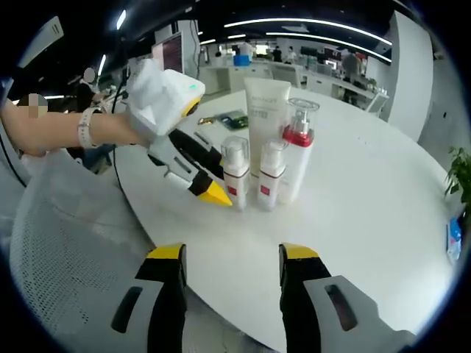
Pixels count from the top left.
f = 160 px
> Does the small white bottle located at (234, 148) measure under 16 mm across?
No
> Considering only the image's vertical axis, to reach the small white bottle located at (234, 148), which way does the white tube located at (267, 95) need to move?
Down
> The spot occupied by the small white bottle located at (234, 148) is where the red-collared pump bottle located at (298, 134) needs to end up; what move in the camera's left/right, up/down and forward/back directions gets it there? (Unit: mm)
Left: 75 mm / down: 19 mm / forward: 3 mm
